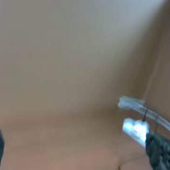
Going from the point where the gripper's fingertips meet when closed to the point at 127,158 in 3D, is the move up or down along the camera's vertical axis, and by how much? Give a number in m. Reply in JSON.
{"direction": "down", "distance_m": 0.229}

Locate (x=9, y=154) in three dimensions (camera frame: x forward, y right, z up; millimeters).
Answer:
(463, -235, -216)

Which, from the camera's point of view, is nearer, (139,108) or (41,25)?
(41,25)

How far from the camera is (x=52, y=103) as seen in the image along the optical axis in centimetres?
73.0

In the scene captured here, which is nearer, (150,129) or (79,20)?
(79,20)

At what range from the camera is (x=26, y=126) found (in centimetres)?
62.0

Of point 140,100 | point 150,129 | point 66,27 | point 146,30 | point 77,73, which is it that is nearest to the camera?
point 66,27

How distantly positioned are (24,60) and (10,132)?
283mm

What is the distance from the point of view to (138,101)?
1.123 meters

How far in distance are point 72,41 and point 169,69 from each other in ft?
2.158

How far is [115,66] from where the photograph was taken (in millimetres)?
881

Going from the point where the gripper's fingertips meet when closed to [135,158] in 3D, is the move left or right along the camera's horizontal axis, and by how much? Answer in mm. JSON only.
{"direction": "right", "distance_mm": 191}

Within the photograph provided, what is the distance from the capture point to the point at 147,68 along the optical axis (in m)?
1.061

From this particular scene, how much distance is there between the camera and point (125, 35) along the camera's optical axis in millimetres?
847

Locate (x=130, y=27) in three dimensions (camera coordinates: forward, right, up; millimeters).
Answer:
(846, 246, 313)

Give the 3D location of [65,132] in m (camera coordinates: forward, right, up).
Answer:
(0.637, -0.082, -0.199)

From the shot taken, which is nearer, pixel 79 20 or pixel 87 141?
pixel 87 141

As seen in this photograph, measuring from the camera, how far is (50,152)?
504 mm

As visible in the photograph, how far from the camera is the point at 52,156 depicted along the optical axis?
490 millimetres

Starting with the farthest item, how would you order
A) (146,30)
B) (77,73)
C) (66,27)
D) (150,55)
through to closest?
1. (150,55)
2. (146,30)
3. (77,73)
4. (66,27)

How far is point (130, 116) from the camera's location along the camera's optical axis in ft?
3.042

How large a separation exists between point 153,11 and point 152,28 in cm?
9.4

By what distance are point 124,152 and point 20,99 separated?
0.467m

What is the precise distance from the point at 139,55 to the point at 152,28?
0.588 ft

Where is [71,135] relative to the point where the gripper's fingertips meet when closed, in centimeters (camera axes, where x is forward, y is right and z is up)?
(52.8, -5.0, -17.2)

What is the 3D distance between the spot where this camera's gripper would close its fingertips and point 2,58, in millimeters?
555

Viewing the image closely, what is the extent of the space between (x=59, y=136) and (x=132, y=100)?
2.152 feet
